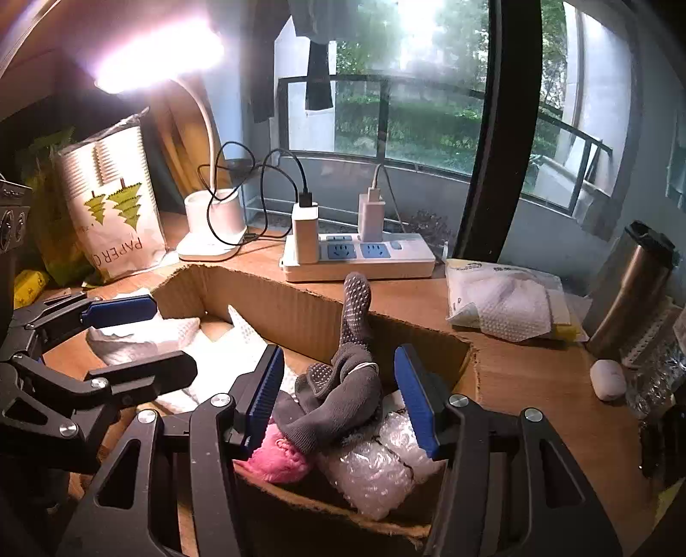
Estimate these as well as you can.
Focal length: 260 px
The estimated depth of the cardboard box @ (265, 300) from the camera is 21.3 cm.
The point at (461, 239) has a depth from the camera of 42.1 cm.
The point at (326, 156) appears at a camera distance of 43.3 cm.
